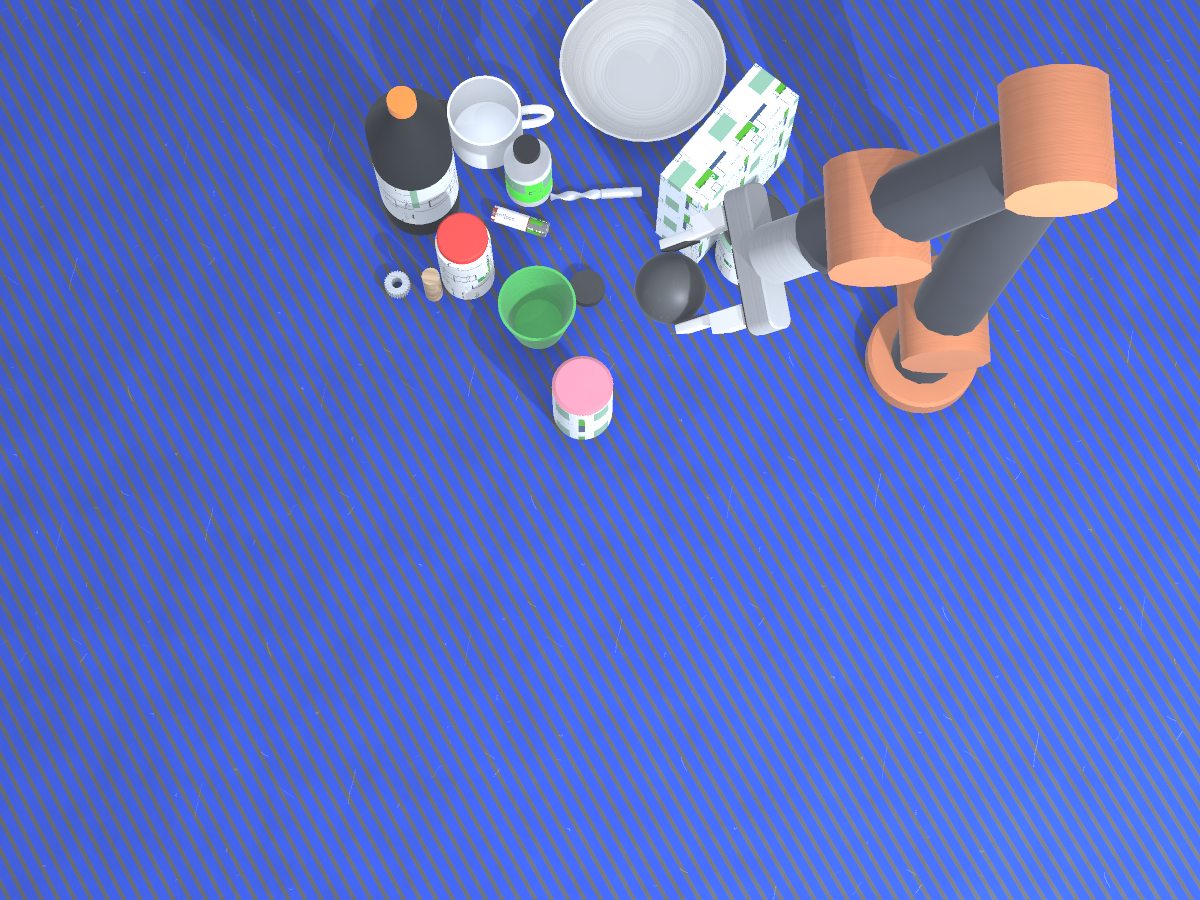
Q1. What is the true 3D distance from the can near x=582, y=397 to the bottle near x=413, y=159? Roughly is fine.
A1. Around 0.3 meters

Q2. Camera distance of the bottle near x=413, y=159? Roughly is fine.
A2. Around 2.5 meters

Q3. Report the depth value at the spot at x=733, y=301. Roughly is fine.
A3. Around 2.7 meters

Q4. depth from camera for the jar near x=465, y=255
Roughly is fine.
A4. Around 2.6 meters

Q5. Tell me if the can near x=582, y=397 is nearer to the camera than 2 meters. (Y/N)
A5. N

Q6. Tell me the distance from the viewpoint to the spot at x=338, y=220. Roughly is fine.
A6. Around 2.8 meters

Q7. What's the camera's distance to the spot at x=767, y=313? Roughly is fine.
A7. Around 2.3 meters

